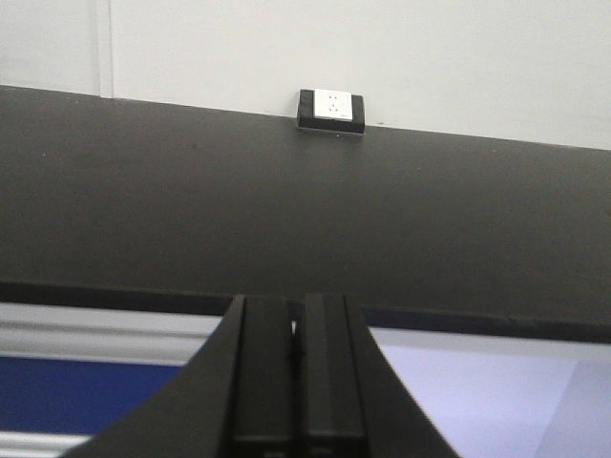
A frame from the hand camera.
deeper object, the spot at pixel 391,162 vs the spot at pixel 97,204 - The spot at pixel 391,162
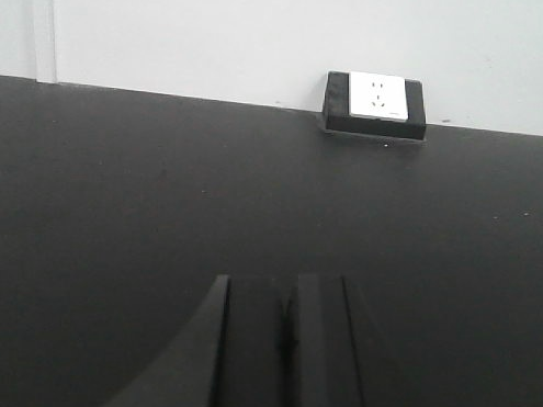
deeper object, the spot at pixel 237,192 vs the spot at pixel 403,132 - The spot at pixel 403,132
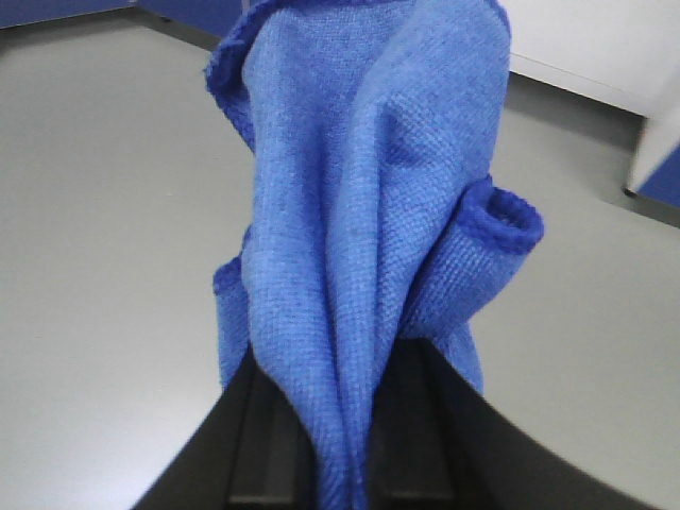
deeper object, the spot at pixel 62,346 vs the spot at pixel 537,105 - The spot at pixel 537,105
